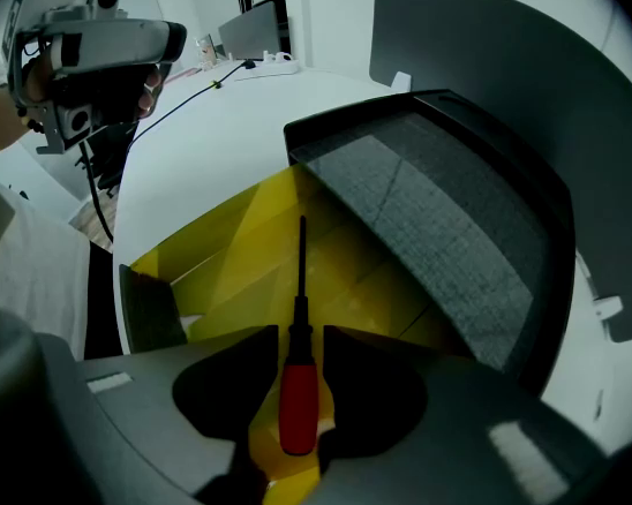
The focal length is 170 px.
**How far is the spot at pixel column 443, row 323 from me, looking through this camera? (Unit: m) Digits only.**
0.117

**Compute the depth of the spot at pixel column 352, row 178 in camera coordinates. (Unit: m) Digits only.**
0.101

**How far away from the viewer does the spot at pixel column 408, row 288 sit? (Unit: m) Digits only.**
0.128

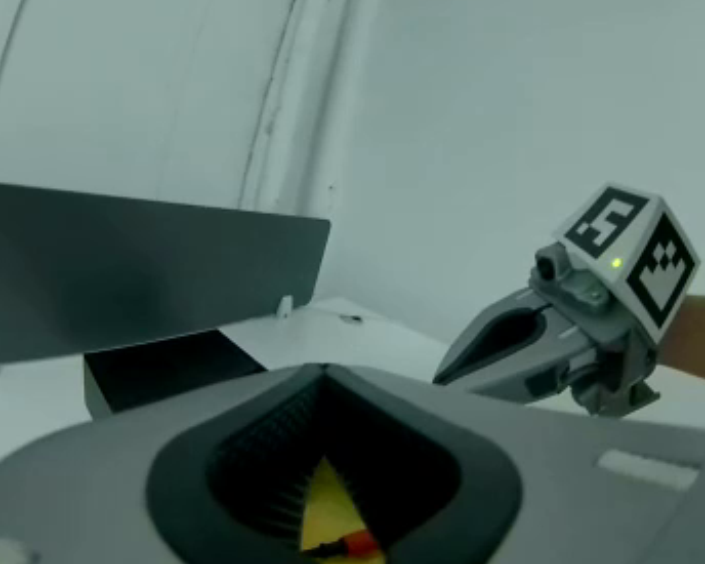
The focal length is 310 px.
**How far is the spot at pixel column 548, row 376 from me, looking through this camera? (Unit: m) Digits only.**
0.177

**Compute the depth of the spot at pixel column 583, row 167 in camera coordinates. (Unit: m) Digits only.**
0.682

**How far away from the viewer does the spot at pixel column 478, row 103 sit? (Unit: m) Digits only.**
0.749

